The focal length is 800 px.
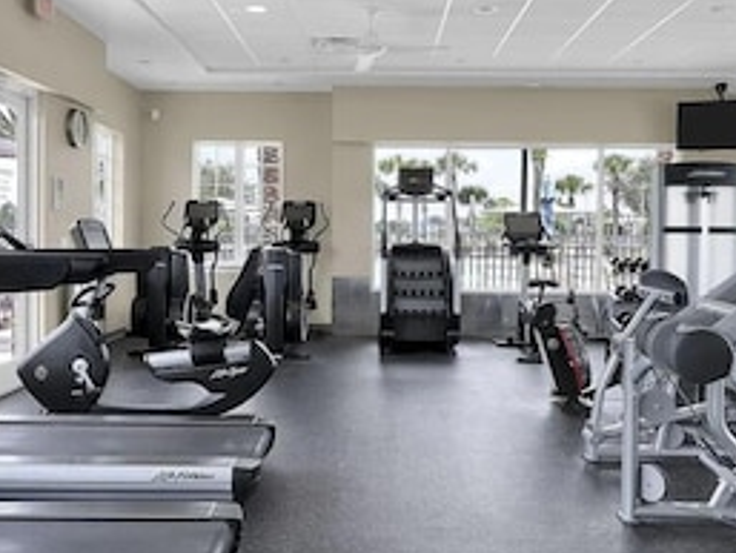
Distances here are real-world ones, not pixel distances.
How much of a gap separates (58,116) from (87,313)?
9.29 feet

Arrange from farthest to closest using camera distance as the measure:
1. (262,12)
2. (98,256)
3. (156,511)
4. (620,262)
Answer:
1. (620,262)
2. (262,12)
3. (98,256)
4. (156,511)

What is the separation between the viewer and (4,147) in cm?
607

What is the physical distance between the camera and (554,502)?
344cm

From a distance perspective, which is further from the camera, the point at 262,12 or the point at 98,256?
the point at 262,12

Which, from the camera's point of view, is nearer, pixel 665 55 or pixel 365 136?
pixel 665 55

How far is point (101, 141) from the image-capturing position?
27.4 ft

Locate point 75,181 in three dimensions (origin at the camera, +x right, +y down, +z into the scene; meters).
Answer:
(-2.58, -0.84, 6.95)

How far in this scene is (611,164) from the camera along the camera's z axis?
9.07 m

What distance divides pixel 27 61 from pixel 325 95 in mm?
4150

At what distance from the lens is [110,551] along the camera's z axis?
234cm

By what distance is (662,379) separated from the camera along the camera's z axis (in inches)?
134

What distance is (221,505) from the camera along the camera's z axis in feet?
8.97

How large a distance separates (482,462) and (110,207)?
6011mm

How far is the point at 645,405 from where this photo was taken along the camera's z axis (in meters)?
3.50

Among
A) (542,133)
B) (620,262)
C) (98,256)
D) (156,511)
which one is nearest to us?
(156,511)

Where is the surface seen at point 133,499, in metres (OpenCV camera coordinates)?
(-0.90, 0.85, 3.05)

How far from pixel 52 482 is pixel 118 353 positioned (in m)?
4.37

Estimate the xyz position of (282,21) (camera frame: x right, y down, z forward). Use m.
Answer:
(-0.69, -2.03, 6.24)

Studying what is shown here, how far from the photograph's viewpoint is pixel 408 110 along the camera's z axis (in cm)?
875

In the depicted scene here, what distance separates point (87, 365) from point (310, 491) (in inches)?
62.5

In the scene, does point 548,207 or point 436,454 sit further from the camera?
point 548,207

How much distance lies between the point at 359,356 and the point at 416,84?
10.4ft
